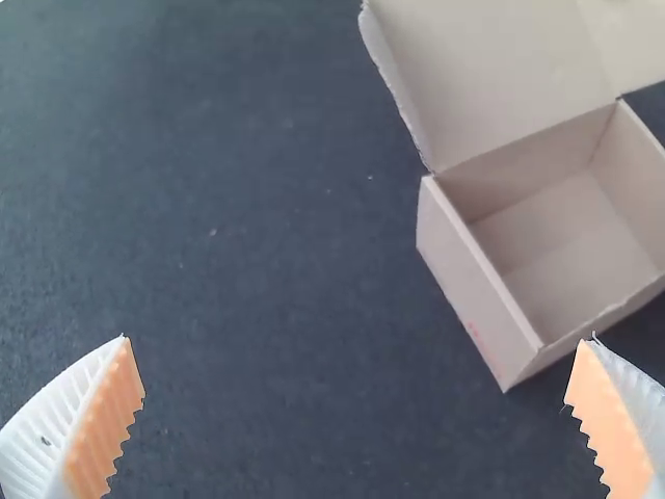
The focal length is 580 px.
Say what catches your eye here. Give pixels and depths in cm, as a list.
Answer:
- empty box (540, 260): 40.8 cm

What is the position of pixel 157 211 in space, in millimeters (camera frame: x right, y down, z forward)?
(-163, -39, 441)

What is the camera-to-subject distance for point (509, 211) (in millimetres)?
426

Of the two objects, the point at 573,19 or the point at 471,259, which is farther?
the point at 573,19

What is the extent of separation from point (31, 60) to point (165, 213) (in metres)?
0.341

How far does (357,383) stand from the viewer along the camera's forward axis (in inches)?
14.81

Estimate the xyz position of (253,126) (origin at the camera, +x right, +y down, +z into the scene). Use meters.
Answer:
(-0.091, -0.115, 0.477)

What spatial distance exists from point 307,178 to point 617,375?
0.366 meters

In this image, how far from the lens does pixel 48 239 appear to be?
1.420 feet

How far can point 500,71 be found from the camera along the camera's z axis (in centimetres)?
33.6

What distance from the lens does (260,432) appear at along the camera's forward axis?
1.187 ft

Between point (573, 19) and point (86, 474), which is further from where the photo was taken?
point (573, 19)

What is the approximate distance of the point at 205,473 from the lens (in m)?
0.349

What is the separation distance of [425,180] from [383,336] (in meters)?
0.114

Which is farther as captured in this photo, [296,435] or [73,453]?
[296,435]

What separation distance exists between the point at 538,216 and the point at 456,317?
10.6cm

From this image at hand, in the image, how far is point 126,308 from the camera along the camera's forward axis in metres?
0.403

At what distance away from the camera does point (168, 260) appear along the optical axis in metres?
0.421
